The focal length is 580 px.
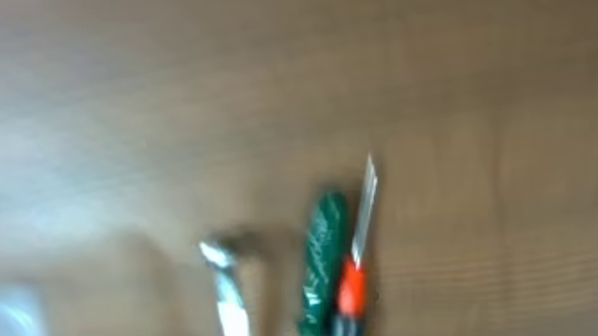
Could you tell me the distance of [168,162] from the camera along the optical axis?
1.012 feet

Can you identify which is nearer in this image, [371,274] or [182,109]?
[371,274]

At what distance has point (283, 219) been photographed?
0.966 ft

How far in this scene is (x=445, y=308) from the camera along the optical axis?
0.275 meters

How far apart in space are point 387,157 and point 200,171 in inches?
3.77

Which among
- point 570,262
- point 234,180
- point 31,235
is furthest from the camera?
point 31,235

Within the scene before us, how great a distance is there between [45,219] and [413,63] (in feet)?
0.689

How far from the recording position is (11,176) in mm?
328

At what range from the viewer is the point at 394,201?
0.925 ft

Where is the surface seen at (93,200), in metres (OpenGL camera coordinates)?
(-0.106, -0.018, -0.317)

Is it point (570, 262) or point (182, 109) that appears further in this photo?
point (182, 109)

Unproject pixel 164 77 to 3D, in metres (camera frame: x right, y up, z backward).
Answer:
(-0.067, 0.045, -0.309)

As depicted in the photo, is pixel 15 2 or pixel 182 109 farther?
pixel 15 2

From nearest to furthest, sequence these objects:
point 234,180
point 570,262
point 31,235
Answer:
point 570,262, point 234,180, point 31,235

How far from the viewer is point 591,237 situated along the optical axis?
0.855 feet

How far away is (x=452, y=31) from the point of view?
0.910ft

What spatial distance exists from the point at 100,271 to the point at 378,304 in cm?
14.8

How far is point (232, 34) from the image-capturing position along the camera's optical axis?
11.88 inches

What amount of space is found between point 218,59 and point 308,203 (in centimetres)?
8.6

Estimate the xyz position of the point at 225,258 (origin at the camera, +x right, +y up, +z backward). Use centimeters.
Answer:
(-3.3, -4.2, -27.0)

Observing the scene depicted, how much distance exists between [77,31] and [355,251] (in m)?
0.183

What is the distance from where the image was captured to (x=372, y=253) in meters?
0.284

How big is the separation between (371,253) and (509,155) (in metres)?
0.083
